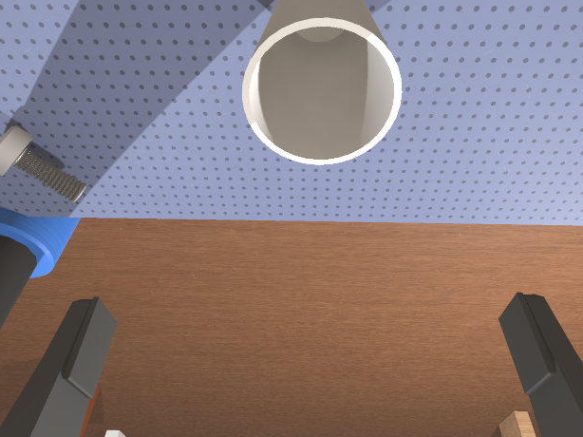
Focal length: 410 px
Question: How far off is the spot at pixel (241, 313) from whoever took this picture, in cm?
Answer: Looks like 173 centimeters.

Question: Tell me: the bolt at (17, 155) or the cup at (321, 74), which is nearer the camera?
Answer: The cup is in front.

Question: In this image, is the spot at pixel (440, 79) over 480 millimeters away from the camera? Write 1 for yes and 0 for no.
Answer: 0

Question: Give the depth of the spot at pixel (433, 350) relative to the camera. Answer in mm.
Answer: Approximately 1900 millimeters.

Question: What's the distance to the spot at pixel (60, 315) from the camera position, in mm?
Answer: Around 1804 millimeters.

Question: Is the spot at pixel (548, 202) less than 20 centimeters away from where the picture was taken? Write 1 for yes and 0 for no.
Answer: 0

